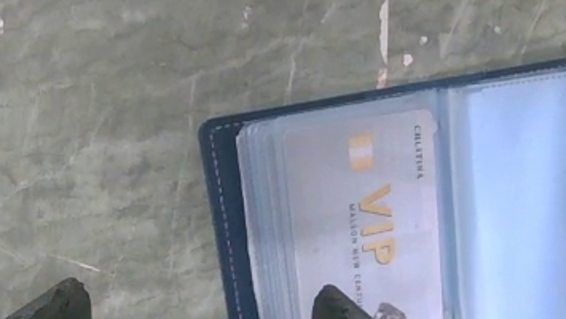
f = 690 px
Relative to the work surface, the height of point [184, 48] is 0.000 m.
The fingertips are 0.081 m off the work surface.
